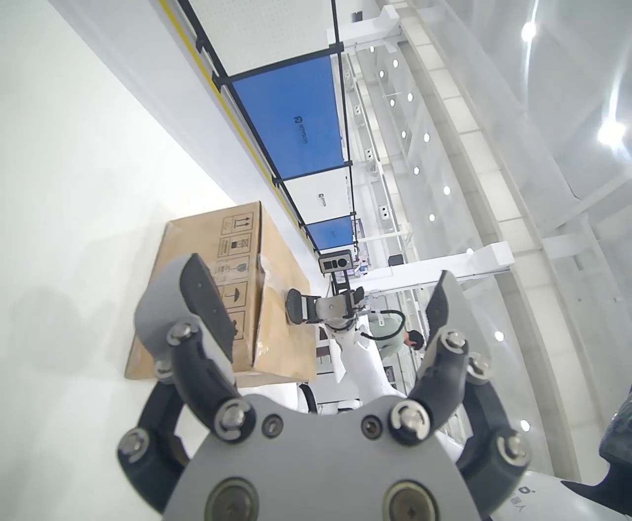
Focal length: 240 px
Question: Need depth of the box at (237, 277) from the camera.
a) 30 cm b) 8 cm c) 16 cm
Answer: a

Question: Depth check: which is nearer the camera, the point at (384, 27) or the point at (278, 148)?
a) the point at (278, 148) b) the point at (384, 27)
Answer: a

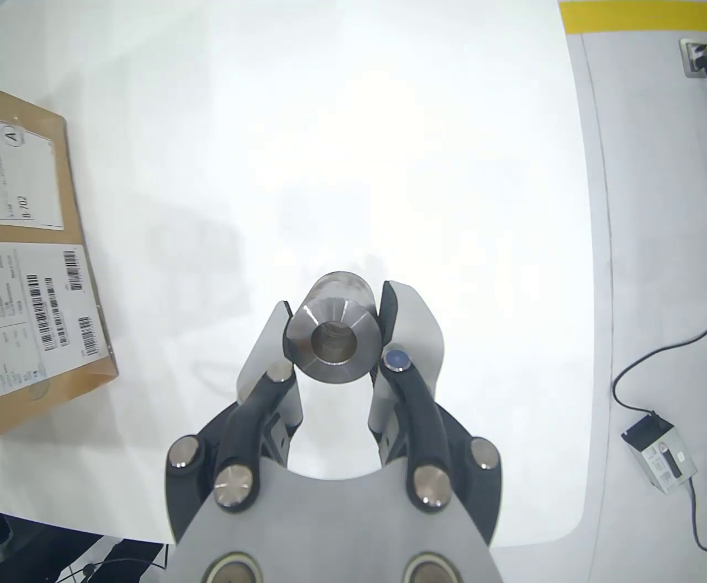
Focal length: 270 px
Question: Need depth of the short steel cylinder at (336, 334) from the camera.
a) 7 cm b) 11 cm c) 26 cm d) 17 cm
Answer: b

Question: Depth check: which is nearer the camera, the point at (127, 330) or the point at (502, 297)?
a) the point at (127, 330) b) the point at (502, 297)
Answer: b

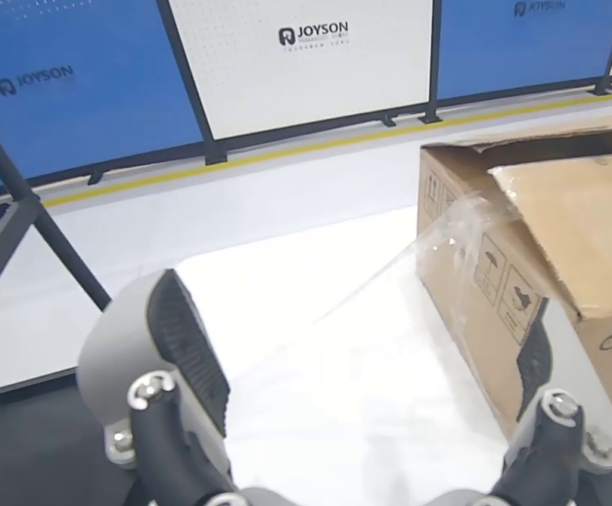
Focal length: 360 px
Question: Need depth of the point at (277, 98) from the camera.
a) 390 cm b) 647 cm c) 1073 cm d) 235 cm
Answer: d

Question: Depth check: which is nearer the camera, the point at (440, 441) or the point at (185, 188)?
a) the point at (440, 441) b) the point at (185, 188)
Answer: a

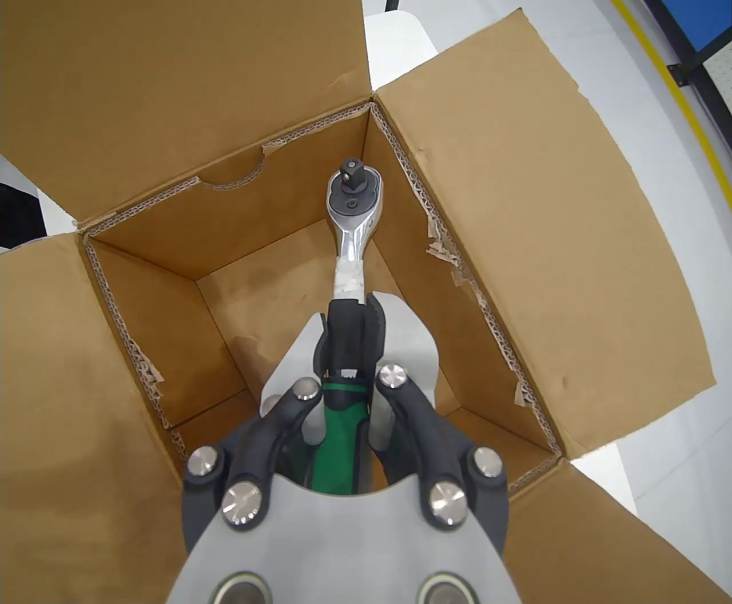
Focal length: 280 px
Question: Need depth of the point at (99, 318) from the camera.
a) 16 cm b) 25 cm
Answer: a

Question: Depth check: which is nearer the camera, the ratchet at (351, 199) or the point at (561, 406)?
a) the point at (561, 406) b) the ratchet at (351, 199)
Answer: b

